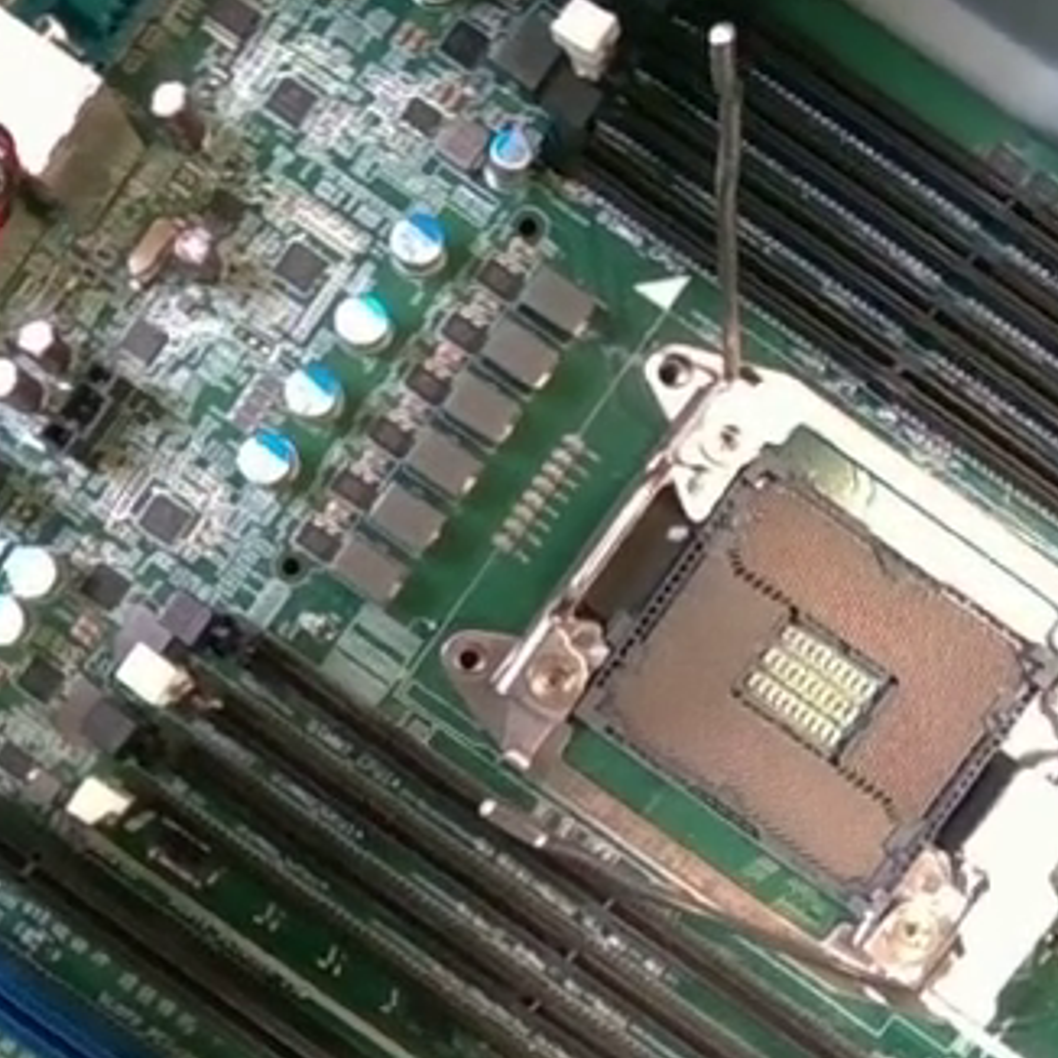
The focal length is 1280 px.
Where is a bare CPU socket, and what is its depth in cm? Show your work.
Pixel: (806, 676)
Edge pixels: (667, 582), (961, 789)
Size in pixels = √((961 - 667)² + (789 - 582)²) = 360 px
Actual size ≈ 5.8 cm
Depth = focal length × actual size / size in pixels = 1280 × 5.8 / 360 = 20.6 cm
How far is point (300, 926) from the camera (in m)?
0.208
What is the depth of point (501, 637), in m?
0.207
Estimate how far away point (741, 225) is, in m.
0.203
